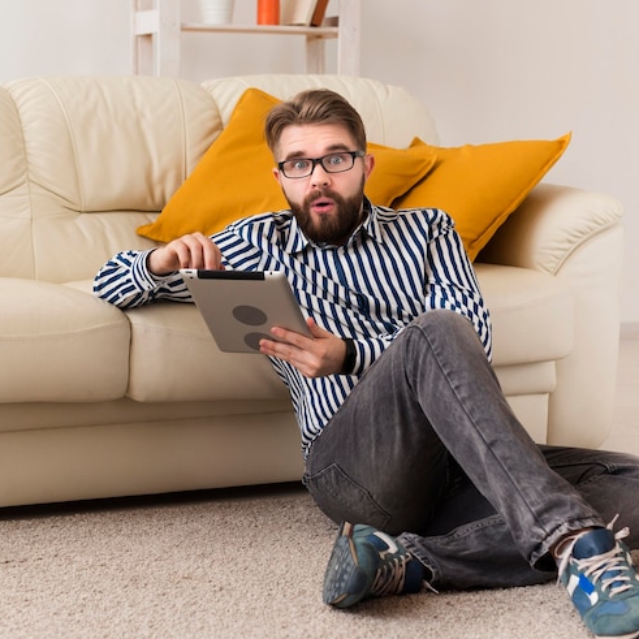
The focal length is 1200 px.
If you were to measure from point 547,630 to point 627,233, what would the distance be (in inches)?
124

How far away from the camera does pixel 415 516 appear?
6.24ft

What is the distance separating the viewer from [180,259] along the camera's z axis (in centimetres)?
196

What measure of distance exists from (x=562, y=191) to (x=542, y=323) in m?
0.42

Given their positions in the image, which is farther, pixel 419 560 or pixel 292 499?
pixel 292 499

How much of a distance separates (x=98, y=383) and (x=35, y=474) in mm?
231

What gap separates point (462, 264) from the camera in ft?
6.84

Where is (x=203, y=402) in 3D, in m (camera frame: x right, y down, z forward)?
(-0.22, 0.16, 2.31)

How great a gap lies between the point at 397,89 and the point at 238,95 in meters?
0.44

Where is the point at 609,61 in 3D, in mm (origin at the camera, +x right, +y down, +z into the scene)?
(1094, -971, 4495)

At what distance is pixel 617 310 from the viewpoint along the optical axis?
2703 mm

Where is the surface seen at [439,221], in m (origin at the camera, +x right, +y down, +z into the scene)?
(0.21, -0.17, 2.10)

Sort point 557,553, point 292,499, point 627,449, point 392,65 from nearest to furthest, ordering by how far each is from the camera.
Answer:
point 557,553 < point 292,499 < point 627,449 < point 392,65

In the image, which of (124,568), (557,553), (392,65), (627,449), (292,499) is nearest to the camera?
(557,553)

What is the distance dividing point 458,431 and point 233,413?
759 millimetres

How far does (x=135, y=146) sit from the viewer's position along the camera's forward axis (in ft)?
9.35

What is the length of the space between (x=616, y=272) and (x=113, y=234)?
3.78 feet

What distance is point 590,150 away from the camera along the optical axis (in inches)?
178

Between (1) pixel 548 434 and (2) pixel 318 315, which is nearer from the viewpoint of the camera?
(2) pixel 318 315

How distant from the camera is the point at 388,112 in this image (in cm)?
305

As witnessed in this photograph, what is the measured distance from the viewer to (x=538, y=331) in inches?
98.2

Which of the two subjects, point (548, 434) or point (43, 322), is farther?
point (548, 434)

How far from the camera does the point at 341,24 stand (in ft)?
12.1
